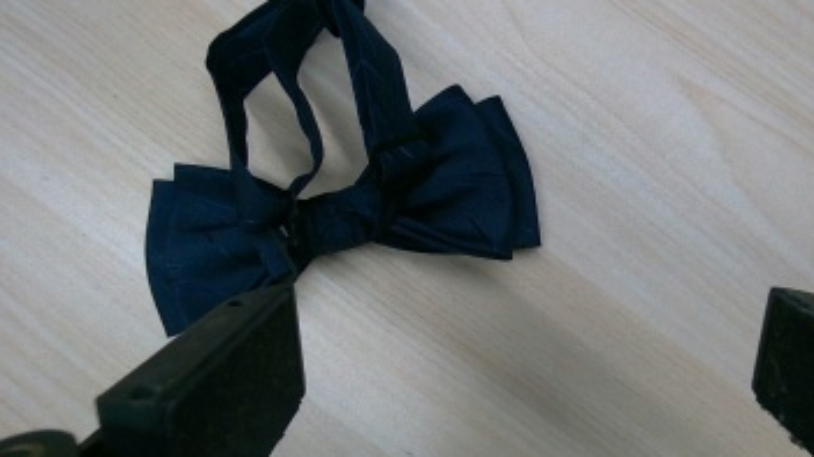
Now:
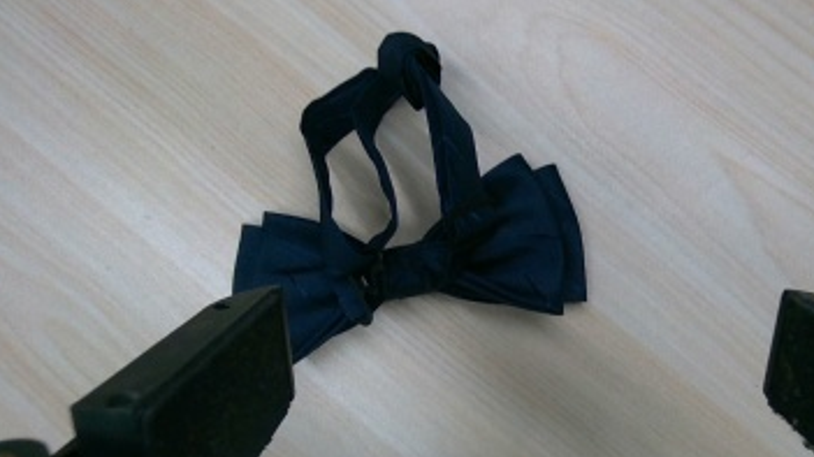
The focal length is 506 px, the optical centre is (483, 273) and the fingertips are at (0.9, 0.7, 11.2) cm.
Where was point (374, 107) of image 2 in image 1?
[290, 39]
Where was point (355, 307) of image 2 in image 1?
[279, 262]
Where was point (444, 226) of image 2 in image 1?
[371, 165]
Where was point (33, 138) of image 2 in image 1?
out of view
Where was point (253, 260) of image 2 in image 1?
[167, 219]
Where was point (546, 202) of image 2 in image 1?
[489, 137]
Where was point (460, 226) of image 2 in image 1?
[387, 163]
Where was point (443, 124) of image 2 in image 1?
[360, 47]
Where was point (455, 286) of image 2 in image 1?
[392, 235]
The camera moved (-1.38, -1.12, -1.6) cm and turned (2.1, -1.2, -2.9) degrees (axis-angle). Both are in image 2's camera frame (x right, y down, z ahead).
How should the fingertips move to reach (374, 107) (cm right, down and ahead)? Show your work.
Match in image 1: (290, 39)
Lens distortion: small
Corrected for the turn = (290, 39) rotated by (-2.1, 1.2, 2.9) degrees = (316, 54)
Shift in x = 316 − 374 = -58 px
Pixels from centre = 316 − 483 = -167 px
Depth = (focal length × move right − pixels from centre × move ahead) / shift = (506 × (-1.38) − (-167) × (-1.6)) / (-58) = (-698.28 − 267.2) / (-58) = -965.48 / (-58) = 16.6 cm
Right of the camera = (x − centre x) × depth / focal length = (374 − 483) × 16.6 / 506 = -3.6 cm
Down from the camera = (y − centre y) × depth / focal length = (107 − 273) × 16.6 / 506 = -5.4 cm
From the fingertips = (right, down, depth) − fingertips = (-3.6, -5.4, 16.6) − (0.9, 0.7, 11.2) = (-4.5, -6.1, 5.4) cm
Would closing now pinch that exact spot? no
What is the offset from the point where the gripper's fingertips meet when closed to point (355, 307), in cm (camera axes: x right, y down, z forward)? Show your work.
Match in image 1: (279, 262)
Lens distortion: small
Corrected for the turn = (279, 262) rotated by (-2.1, 1.2, 2.9) degrees = (292, 271)
Shift in x = 292 − 355 = -63 px
Pixels from centre = 292 − 483 = -191 px
Depth = (focal length × move right − pixels from centre × move ahead) / shift = (506 × (-1.38) − (-191) × (-1.6)) / (-63) = (-698.28 − 305.6) / (-63) = -1003.88 / (-63) = 15.9 cm
Right of the camera = (x − centre x) × depth / focal length = (355 − 483) × 15.9 / 506 = -4.0 cm
Down from the camera = (y − centre y) × depth / focal length = (307 − 273) × 15.9 / 506 = 1.1 cm
From the fingertips = (right, down, depth) − fingertips = (-4.0, 1.1, 15.9) − (0.9, 0.7, 11.2) = (-4.9, 0.4, 4.7) cm
Would closing now pinch that exact spot? no
